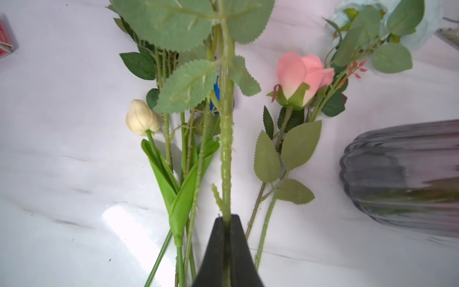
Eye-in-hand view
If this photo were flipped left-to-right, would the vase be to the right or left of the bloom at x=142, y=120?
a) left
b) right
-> a
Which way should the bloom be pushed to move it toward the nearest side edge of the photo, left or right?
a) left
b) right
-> a
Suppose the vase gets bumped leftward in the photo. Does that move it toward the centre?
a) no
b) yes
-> b
